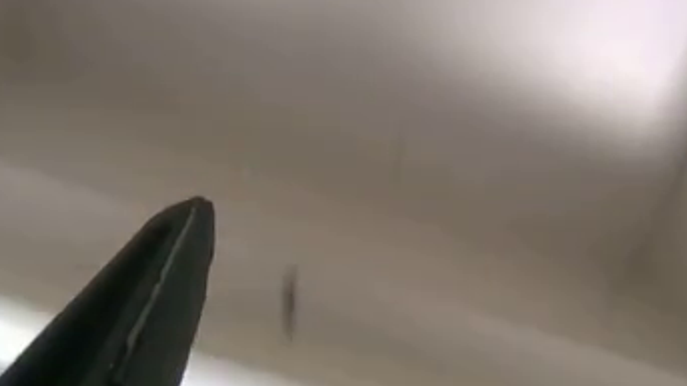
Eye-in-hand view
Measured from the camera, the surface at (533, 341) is 28 cm away.
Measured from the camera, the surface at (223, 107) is 33 cm away.
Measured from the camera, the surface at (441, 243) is 35 cm away.
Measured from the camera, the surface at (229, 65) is 33 cm away.
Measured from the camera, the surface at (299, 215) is 34 cm away.
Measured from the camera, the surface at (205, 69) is 33 cm away.
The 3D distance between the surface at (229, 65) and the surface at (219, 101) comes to 2 cm.
